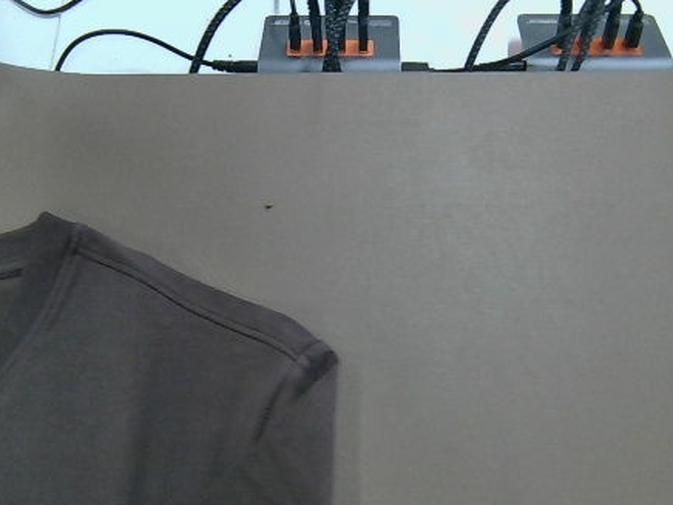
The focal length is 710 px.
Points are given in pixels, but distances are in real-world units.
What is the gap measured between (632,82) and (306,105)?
0.170 metres

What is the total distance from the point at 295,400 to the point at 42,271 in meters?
0.139

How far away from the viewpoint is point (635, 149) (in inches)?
14.39

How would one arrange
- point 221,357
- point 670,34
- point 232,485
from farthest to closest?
point 670,34
point 221,357
point 232,485

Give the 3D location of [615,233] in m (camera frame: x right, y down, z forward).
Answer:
(0.134, -0.009, 0.348)

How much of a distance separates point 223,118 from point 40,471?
0.194 m

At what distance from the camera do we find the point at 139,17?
534 mm

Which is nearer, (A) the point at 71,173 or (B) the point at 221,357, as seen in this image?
(B) the point at 221,357

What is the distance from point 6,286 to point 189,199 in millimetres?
97

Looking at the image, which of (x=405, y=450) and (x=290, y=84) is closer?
(x=405, y=450)

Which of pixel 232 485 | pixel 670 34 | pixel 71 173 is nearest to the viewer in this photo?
pixel 232 485

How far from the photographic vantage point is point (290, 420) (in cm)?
31.2

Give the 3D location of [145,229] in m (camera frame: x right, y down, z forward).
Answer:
(-0.095, -0.011, 0.354)

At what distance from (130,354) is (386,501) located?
13.4cm

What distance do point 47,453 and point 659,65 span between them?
1.397ft

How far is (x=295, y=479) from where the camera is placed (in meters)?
0.303

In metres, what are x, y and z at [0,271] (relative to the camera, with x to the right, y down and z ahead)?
(-0.164, 0.009, 0.345)

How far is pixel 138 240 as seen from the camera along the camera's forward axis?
13.85 inches

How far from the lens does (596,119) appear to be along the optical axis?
37.3 cm

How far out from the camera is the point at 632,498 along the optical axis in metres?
0.301

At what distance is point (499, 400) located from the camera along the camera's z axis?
31.8cm

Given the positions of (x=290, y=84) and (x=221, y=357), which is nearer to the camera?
(x=221, y=357)

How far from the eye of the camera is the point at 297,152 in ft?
1.210
